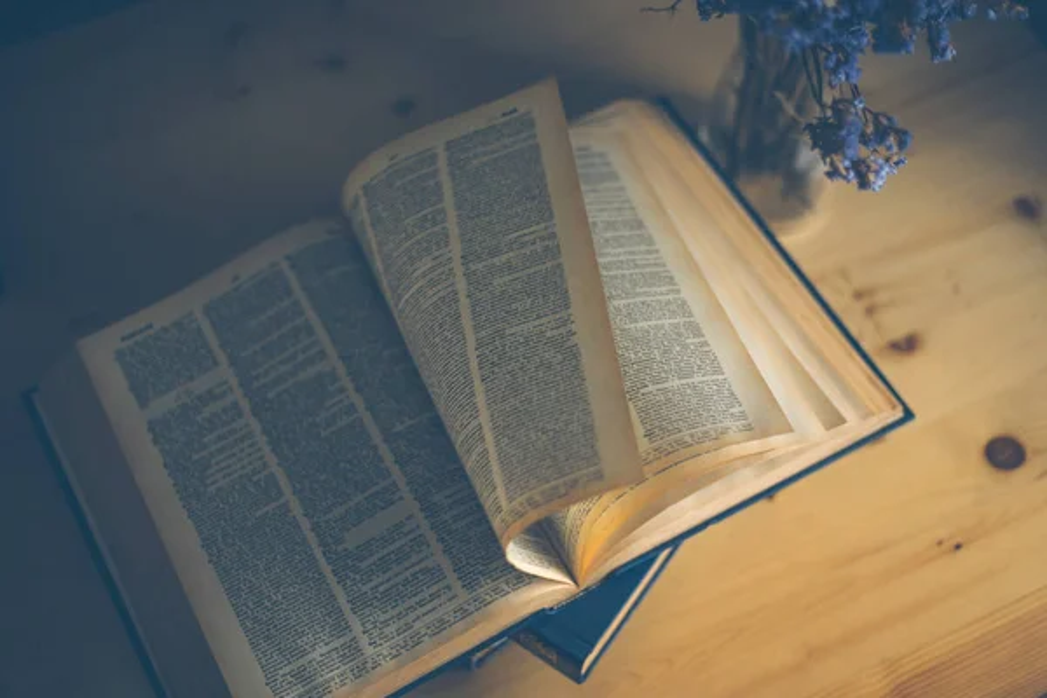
The camera sees the surface at (x=779, y=14) at a depth of 0.641m.
The 3D distance between the book page at (x=503, y=302) and the surface at (x=307, y=578) comes to 0.168m.
A string stretched from the surface at (x=782, y=594) to the book spine at (x=550, y=655) would measure 0.126m.
Measured from the camera, the book page at (x=503, y=302) is 0.730m away.
The photo places the book spine at (x=550, y=655) at a depth of 0.740m.
distance from the surface at (x=779, y=14) to the surface at (x=454, y=571) is roughly 0.305m
